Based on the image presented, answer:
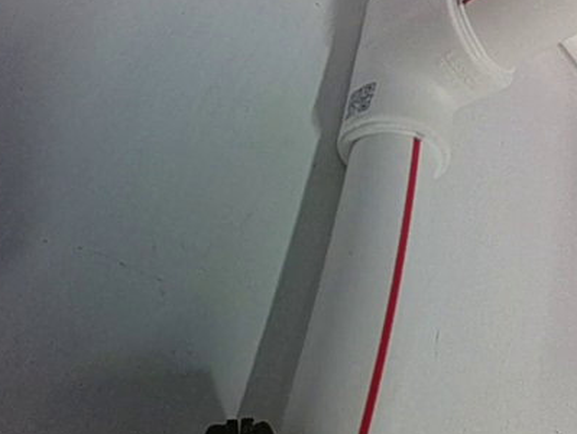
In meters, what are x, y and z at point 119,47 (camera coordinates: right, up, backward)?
(-0.043, 0.043, -0.116)

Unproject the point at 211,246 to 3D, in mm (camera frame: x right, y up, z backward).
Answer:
(-19, -7, -119)

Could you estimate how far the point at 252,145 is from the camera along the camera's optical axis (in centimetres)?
13.3

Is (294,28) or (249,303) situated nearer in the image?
(249,303)

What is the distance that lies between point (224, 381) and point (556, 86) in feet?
0.96

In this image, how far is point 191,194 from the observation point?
11.9 cm

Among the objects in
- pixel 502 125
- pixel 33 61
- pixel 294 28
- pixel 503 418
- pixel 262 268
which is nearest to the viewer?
pixel 33 61

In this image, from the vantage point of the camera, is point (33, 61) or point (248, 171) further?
point (248, 171)

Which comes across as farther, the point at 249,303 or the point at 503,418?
the point at 503,418

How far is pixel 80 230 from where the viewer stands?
0.10 m

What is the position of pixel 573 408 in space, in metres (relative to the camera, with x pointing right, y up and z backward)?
(0.149, -0.100, -0.216)

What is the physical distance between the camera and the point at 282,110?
0.467 ft

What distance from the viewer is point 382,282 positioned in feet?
0.37

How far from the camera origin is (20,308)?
89mm

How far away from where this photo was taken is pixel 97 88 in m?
0.11

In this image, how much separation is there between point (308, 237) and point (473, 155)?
102mm

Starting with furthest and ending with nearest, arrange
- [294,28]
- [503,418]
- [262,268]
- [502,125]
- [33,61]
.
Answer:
1. [502,125]
2. [503,418]
3. [294,28]
4. [262,268]
5. [33,61]

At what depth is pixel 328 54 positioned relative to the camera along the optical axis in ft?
0.53

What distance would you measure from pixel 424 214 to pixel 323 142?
48 millimetres

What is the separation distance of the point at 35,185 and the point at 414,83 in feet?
0.34

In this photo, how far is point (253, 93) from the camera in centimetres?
13.7

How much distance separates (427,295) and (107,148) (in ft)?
0.37

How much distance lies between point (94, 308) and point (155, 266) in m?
0.02
